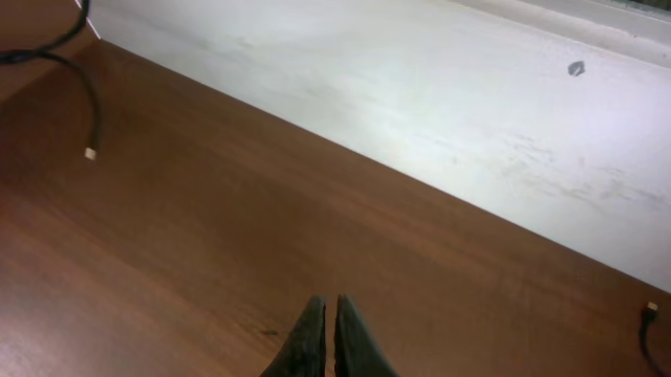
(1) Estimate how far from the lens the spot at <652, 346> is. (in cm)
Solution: The spot at <652, 346> sits about 56.4cm away.
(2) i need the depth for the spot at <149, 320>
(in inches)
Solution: It's about 21.5in away.
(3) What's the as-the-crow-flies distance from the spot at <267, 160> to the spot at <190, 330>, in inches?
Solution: Roughly 14.0in in a straight line.
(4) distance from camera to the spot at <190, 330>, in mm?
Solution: Close to 543mm.
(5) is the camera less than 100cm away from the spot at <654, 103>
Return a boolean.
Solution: True
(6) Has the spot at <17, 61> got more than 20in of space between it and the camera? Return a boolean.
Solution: True
